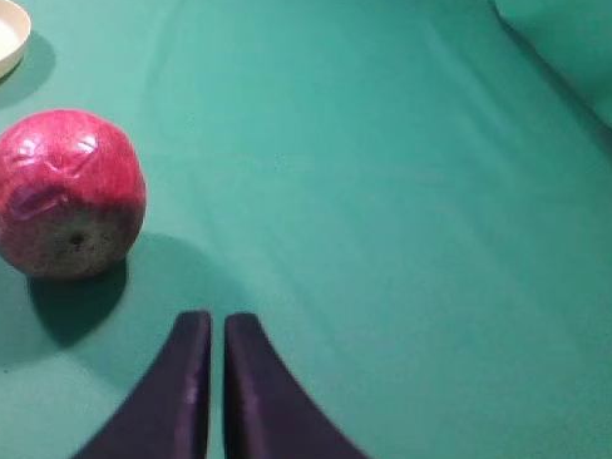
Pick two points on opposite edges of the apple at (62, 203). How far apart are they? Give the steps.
Actual size ≈ 7.7 cm
Edge pixels: (62, 109), (62, 277)
Apparent size = 277 - 109 = 168 px
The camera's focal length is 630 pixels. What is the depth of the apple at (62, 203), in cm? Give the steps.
Depth = focal length × actual size / apparent size = 630 × 7.7 / 168 = 28.9 cm
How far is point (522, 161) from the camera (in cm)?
42.0
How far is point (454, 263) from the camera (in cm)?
33.9
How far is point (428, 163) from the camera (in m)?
0.411
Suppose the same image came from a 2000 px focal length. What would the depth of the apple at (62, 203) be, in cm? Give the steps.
Depth = focal length × actual size / apparent size = 2000 × 7.7 / 168 = 91.7 cm
